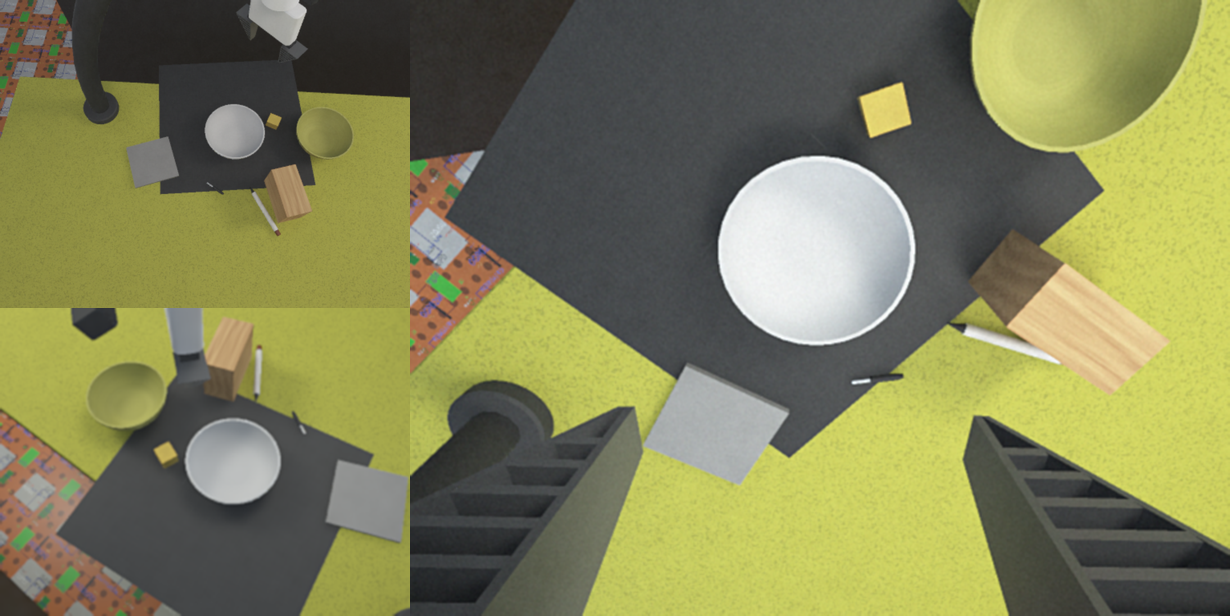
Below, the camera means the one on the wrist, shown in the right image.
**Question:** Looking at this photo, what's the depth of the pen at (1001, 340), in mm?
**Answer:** about 408 mm

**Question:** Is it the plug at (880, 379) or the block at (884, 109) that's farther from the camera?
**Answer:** the plug

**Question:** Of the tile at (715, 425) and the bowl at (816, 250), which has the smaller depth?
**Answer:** the bowl

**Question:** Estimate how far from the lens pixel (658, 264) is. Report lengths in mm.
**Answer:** about 385 mm

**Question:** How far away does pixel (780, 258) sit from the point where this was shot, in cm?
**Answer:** about 38.0 cm

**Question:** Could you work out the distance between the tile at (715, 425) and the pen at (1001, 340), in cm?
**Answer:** about 28.6 cm

